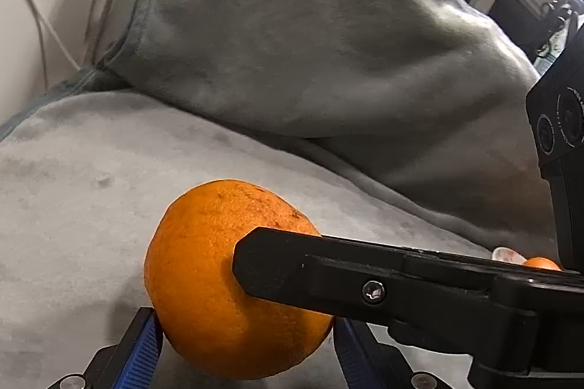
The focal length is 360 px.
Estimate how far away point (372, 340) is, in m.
0.096
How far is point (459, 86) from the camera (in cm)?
26.1
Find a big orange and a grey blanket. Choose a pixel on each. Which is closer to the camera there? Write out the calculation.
Big orange: pixel (224, 331), depth ~ 10.1 cm
Grey blanket: pixel (270, 23), depth ~ 25.5 cm
Depths: 10.1 < 25.5
Closer: big orange
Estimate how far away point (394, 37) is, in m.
0.243
